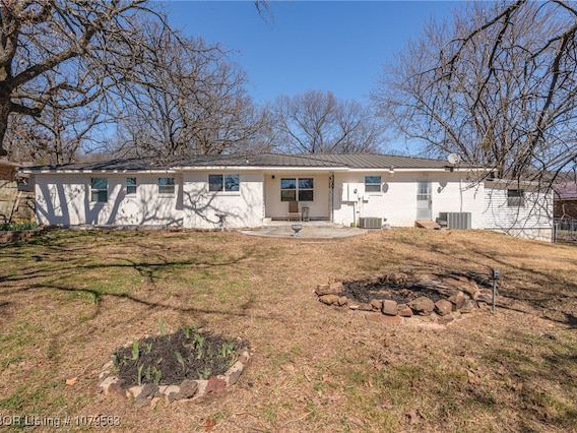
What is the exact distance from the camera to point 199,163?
1287cm

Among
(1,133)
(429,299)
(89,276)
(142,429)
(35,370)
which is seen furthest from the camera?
(1,133)

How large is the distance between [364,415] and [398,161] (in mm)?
14155

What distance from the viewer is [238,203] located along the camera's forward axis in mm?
12820

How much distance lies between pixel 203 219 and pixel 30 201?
391 inches

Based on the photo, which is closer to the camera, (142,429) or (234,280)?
(142,429)

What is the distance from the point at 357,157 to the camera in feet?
53.5

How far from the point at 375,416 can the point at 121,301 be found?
13.5 ft

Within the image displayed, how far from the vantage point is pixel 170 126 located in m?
23.2

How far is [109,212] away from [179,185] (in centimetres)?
358

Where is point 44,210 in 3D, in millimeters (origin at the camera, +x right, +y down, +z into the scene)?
(-11540, -273, 13661)

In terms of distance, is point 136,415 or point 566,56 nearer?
point 136,415

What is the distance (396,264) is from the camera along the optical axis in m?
7.37

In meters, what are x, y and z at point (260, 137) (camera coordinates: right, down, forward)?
(-2.72, -7.68, 28.22)

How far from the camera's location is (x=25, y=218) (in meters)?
14.8

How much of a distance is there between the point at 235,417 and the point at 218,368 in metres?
0.55

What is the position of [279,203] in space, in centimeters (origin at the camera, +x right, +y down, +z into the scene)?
(-44, -66, 1478)

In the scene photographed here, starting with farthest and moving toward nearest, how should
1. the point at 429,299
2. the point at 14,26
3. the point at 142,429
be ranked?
the point at 14,26, the point at 429,299, the point at 142,429

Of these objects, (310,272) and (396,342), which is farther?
(310,272)

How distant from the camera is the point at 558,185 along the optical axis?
335 cm

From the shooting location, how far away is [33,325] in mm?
3757

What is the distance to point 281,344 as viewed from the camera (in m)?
3.47

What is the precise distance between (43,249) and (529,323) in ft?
35.6
